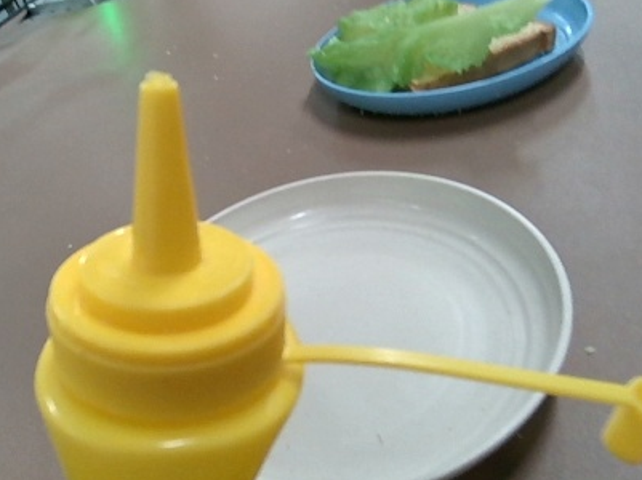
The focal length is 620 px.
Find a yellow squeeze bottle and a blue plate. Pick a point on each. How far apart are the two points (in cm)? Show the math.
Yellow squeeze bottle: pixel (167, 386), depth ≈ 8.9 cm
Blue plate: pixel (569, 10), depth ≈ 44.7 cm
Difference in the image plane ≈ 32.1 cm
Depth difference = 44.7 - 8.9 = 35.8 cm
Straight-line distance = √(difference in the image plane² + depth difference²) = √(32.1² + 35.8²) = 48.1 cm
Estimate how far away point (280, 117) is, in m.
0.484
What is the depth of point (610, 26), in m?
0.447
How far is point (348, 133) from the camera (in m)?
0.436
